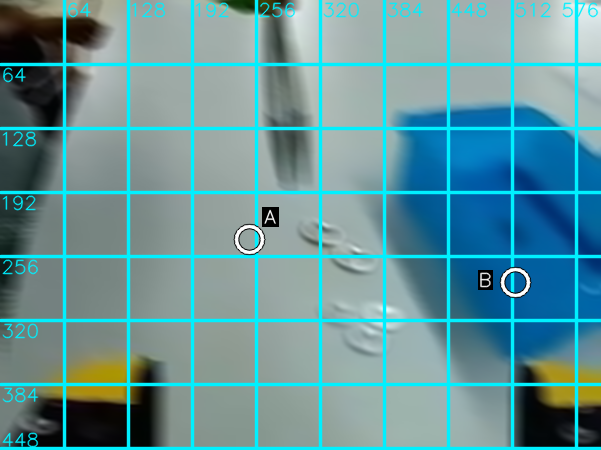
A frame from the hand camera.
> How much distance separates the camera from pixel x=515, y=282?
Maybe 19.3 cm.
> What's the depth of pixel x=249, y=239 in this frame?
Looks like 27.0 cm.
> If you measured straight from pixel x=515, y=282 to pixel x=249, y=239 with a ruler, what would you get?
Just about 15.0 cm.
